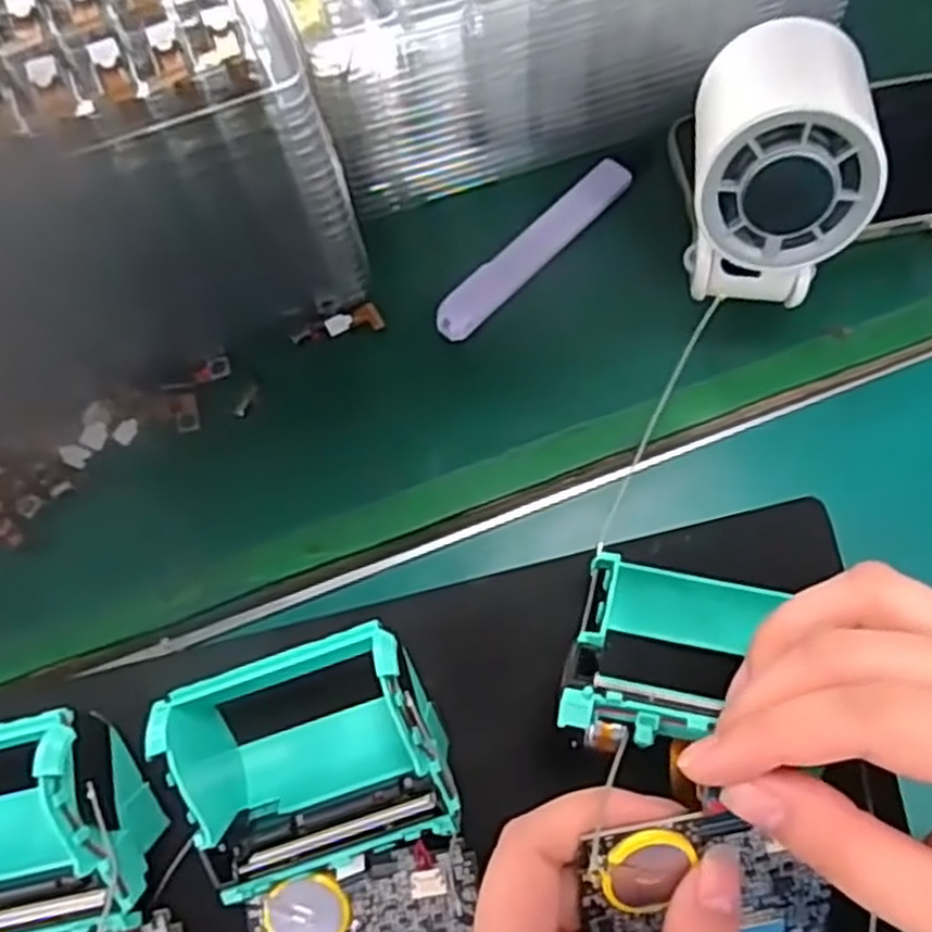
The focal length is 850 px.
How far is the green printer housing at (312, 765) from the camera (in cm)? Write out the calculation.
Opposite edges: (179, 801), (437, 711)
True span ~ 7.5 cm
Span in the image = sqrt((437 - 179)**2 + (801 - 711)**2) = 273 px
Distance = focal length * true span / span in the image = 850 * 7.5 / 273 = 23.4 cm
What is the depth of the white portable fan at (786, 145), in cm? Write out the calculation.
Opposite edges: (786, 18), (786, 308)
True span ~ 10.9 cm
Span in the image = 308 - 18 = 290 px
Distance = focal length * true span / span in the image = 850 * 10.9 / 290 = 31.9 cm
